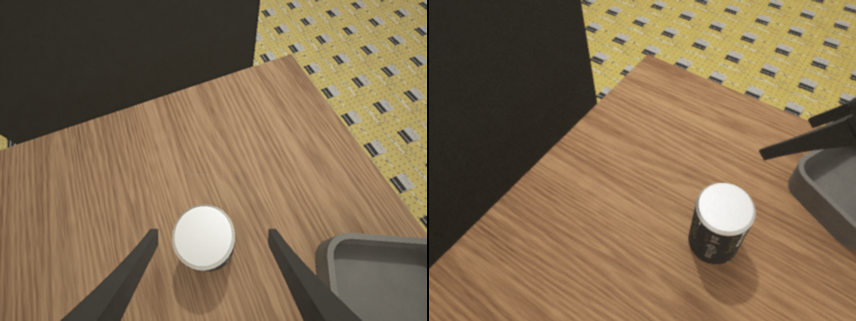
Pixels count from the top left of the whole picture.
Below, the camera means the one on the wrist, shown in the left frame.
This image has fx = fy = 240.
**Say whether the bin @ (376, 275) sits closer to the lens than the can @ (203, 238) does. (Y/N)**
N

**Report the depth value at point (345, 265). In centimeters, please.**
34.7 centimeters

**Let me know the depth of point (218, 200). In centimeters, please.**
40.6 centimeters

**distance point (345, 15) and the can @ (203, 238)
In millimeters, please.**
1889 millimeters

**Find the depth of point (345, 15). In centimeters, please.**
157.7 centimeters

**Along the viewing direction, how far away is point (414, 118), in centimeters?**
120.9 centimeters

